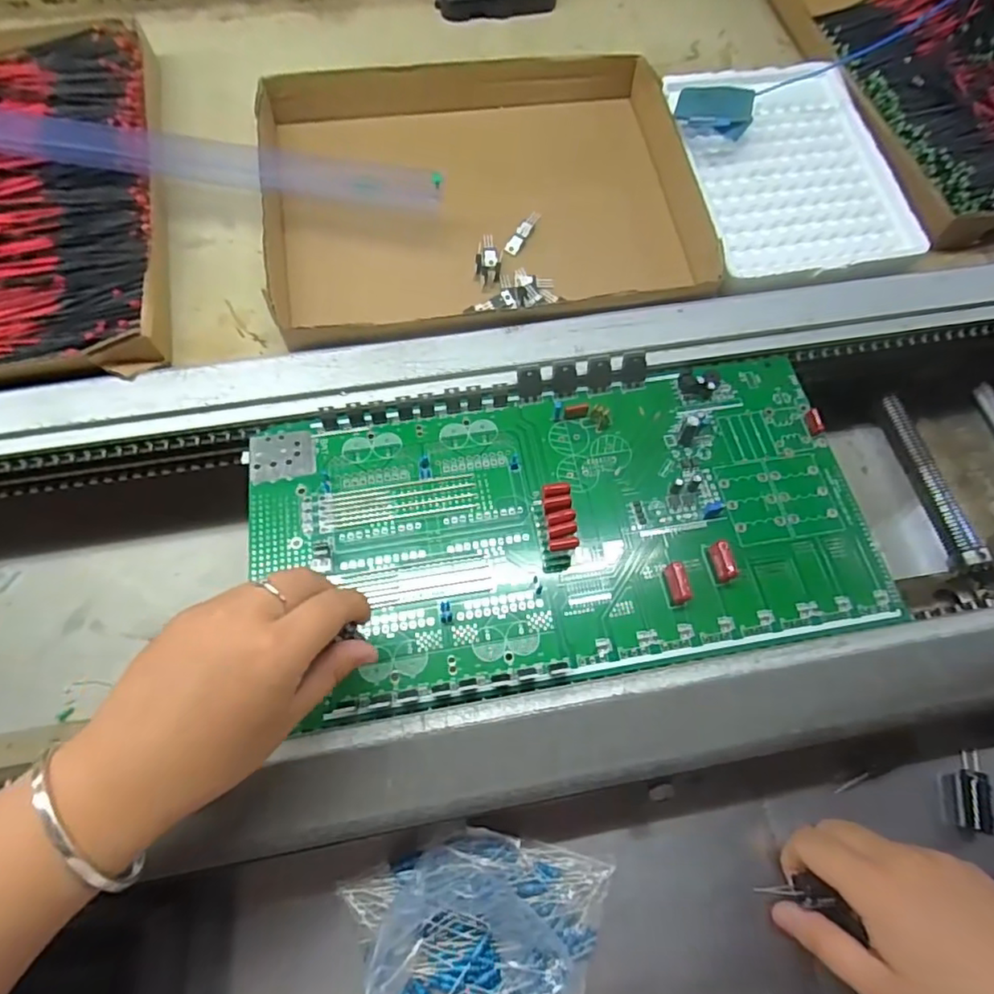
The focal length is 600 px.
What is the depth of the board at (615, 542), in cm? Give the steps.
Edge pixels: (250, 575), (839, 467)
Real span ≈ 35.2 cm
Apparent span = √((839 - 250)² + (575 - 467)²) = 599 px
Distance from the camera = focal length × real span / apparent span = 600 × 35.2 / 599 = 35.3 cm
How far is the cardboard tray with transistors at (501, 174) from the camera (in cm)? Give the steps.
Edge pixels: (261, 224), (700, 187)
Real span ≈ 32.1 cm
Apparent span = √((700 - 261)² + (224 - 187)²) = 441 px
Distance from the camera = focal length × real span / apparent span = 600 × 32.1 / 441 = 43.7 cm
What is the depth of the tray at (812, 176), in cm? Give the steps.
Edge pixels: (769, 67), (839, 273)
Real span ≈ 16.7 cm
Apparent span = √((839 - 769)² + (273 - 67)²) = 218 px
Distance from the camera = focal length × real span / apparent span = 600 × 16.7 / 218 = 46.0 cm
